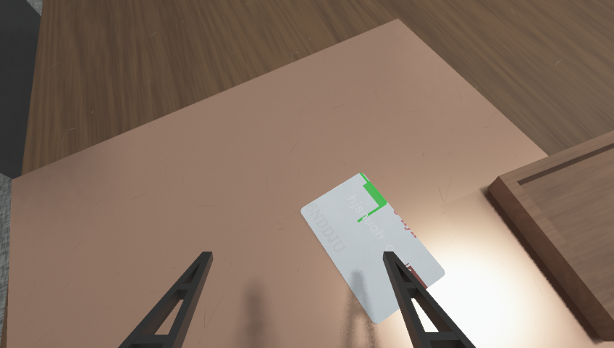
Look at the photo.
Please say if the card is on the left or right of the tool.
right
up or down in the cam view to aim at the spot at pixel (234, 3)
up
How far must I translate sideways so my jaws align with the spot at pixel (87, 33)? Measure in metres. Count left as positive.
0.238
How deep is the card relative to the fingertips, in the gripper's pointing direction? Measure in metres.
0.035
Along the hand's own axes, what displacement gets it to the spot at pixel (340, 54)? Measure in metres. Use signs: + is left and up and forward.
-0.040, 0.086, 0.181
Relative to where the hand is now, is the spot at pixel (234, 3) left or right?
left
